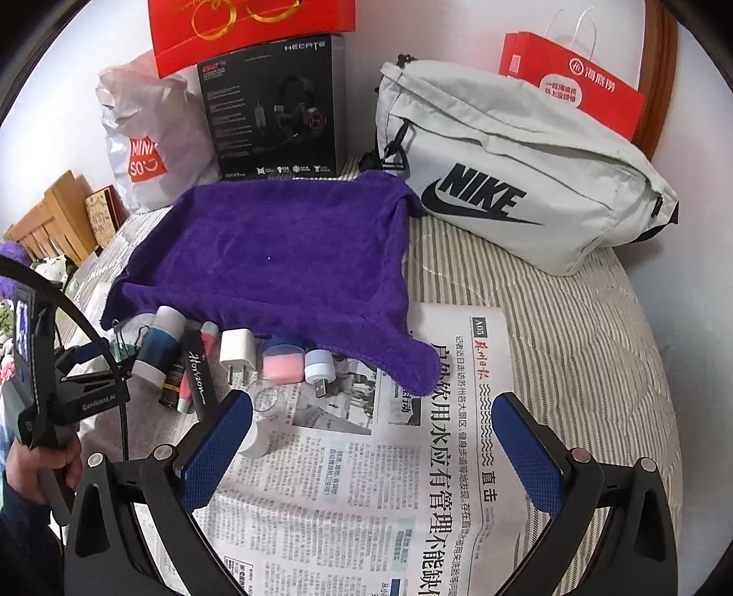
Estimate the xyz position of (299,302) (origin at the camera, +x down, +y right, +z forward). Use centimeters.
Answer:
(-0.9, -6.8, 26.0)

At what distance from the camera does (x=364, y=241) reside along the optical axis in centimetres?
30.9

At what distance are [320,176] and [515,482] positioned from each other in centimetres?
46.5

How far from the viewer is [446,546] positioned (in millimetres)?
140

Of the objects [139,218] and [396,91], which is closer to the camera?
[396,91]

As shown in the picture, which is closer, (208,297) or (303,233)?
(208,297)

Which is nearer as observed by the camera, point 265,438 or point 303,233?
point 265,438

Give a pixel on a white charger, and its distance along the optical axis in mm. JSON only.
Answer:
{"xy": [236, 350], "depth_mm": 208}

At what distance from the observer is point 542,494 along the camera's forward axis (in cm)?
6.1

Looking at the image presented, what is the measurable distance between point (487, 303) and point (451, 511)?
0.647ft

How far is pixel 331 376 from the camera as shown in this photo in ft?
0.68

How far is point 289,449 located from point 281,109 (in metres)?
0.42

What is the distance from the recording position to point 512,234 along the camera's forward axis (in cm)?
28.2

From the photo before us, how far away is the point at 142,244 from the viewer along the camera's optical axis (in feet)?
0.90

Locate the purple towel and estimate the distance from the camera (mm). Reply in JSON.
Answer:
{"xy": [274, 262], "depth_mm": 292}

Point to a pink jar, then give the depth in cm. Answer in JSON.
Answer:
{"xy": [281, 362], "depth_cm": 21.2}

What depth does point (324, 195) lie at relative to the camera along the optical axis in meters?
0.34

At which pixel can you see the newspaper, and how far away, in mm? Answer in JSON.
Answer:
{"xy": [366, 494], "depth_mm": 165}

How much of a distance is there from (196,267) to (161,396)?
16.4cm

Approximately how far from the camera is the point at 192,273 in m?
0.28

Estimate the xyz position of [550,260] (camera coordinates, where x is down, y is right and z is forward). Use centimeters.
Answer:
(-6.1, 20.7, 27.8)
